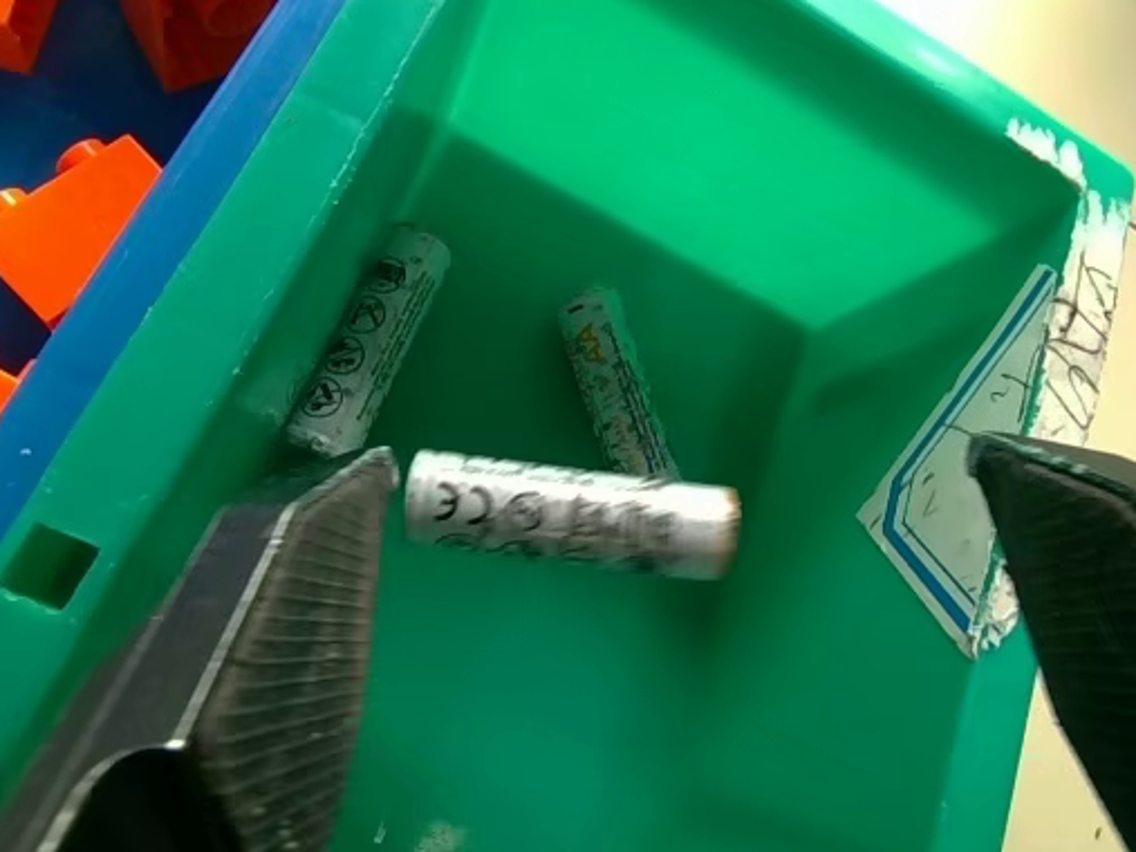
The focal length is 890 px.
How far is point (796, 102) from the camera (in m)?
0.154
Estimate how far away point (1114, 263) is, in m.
0.153
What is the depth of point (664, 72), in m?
0.158
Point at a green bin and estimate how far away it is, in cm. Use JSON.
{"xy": [572, 79], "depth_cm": 16.8}
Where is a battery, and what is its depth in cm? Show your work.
Pixel: (487, 505)
Endpoints: (565, 560), (578, 469)
Size in pixels = sqrt((578 - 565)^2 + (560 - 469)^2) = 92 px
Physical size: about 1.4 cm
Depth = focal length * physical size / size in pixels = 890 * 1.4 / 92 = 13.5 cm
